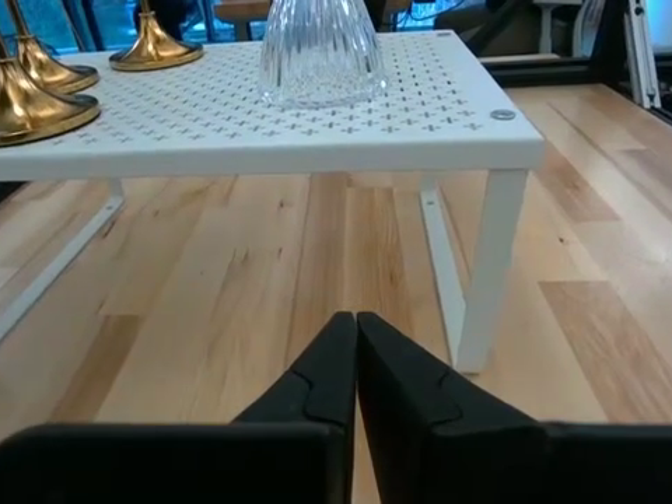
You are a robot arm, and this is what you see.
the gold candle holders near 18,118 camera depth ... 20.9 centimetres
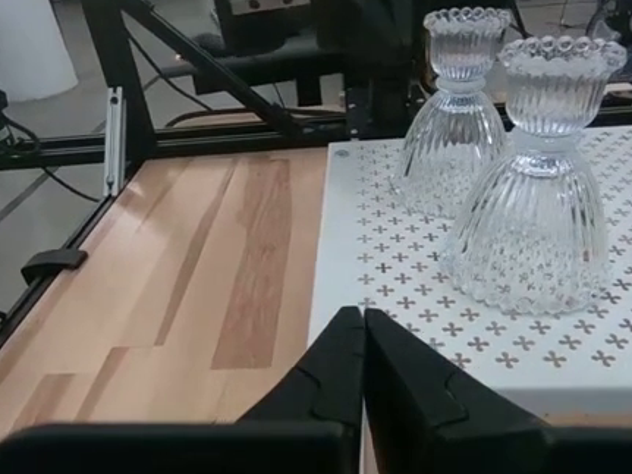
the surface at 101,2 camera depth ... 57.6 centimetres
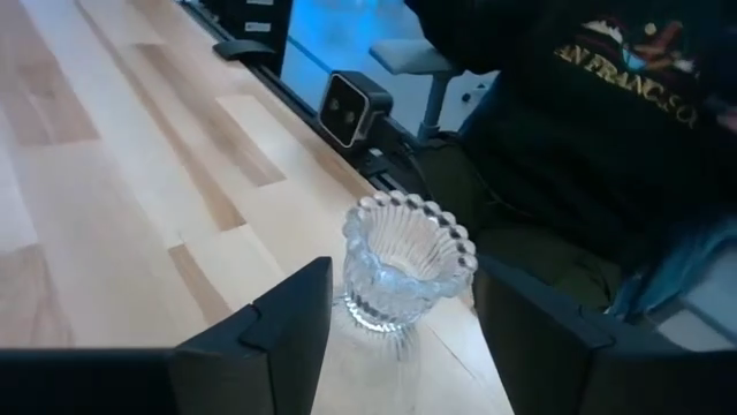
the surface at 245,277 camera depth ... 20.1 centimetres
